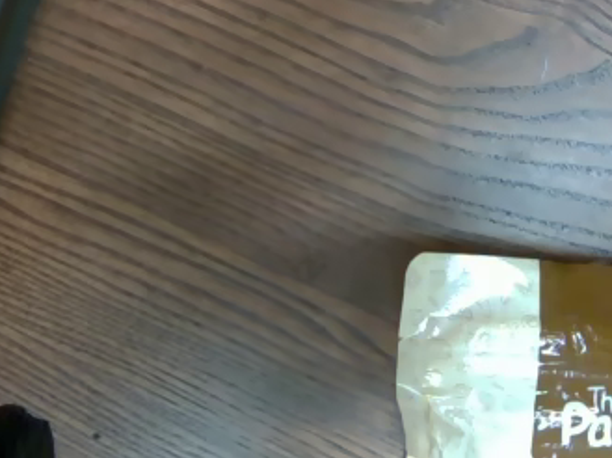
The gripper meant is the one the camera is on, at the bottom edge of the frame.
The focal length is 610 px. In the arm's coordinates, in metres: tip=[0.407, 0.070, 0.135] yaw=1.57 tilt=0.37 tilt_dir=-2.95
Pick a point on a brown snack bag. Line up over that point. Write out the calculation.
Brown snack bag: at (555, 349)
Where the gripper would land: (351, 281)
Gap right in the picture ~ 0.066 m
Gap up in the picture ~ -0.013 m
Picture right, in the arm's axes = (cos(yaw), sin(yaw)) = (cos(1.57), sin(1.57)) = (0.001, 1.000)
Picture up, in the arm's axes = (-sin(yaw), cos(yaw)) = (-1.000, 0.001)
Move = gap right * picture right + gap up * picture up = 0.066 * (0.001, 1.000) + (-0.013) * (-1.000, 0.001) = (0.013, 0.066) m
Target = tip + move = (0.407, 0.070) + (0.013, 0.066) = (0.420, 0.136) m
Distance to move = sqrt(0.013**2 + 0.066**2) = 0.067 m
Lined up already (within 0.02 m)? 0.067 >= 0.02, so no
